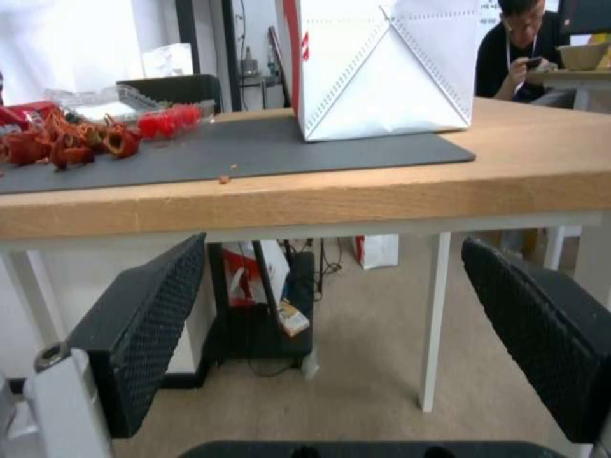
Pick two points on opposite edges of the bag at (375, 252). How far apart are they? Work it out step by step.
True size ~ 24.7 cm
Edge pixels: (355, 253), (399, 251)
Apparent size = sqrt((399 - 355)**2 + (253 - 251)**2) = 44 px
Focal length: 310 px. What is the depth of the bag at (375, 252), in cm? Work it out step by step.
Depth = focal length * true size / apparent size = 310 * 24.7 / 44 = 174.0 cm
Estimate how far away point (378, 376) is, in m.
1.15
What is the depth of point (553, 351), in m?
0.08
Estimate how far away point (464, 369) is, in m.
1.15
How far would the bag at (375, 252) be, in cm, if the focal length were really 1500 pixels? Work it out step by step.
Depth = focal length * true size / apparent size = 1500 * 24.7 / 44 = 842.0 cm
